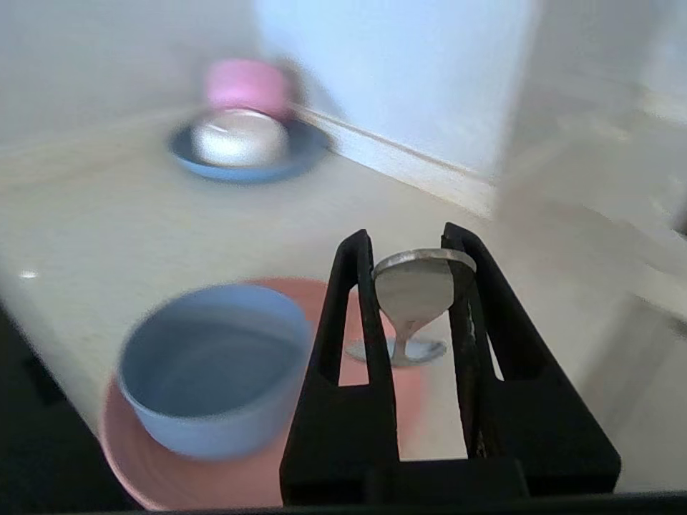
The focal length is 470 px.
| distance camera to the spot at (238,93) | 24.6 in |
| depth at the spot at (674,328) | 20.3 in |
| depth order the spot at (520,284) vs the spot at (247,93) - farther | the spot at (247,93) |
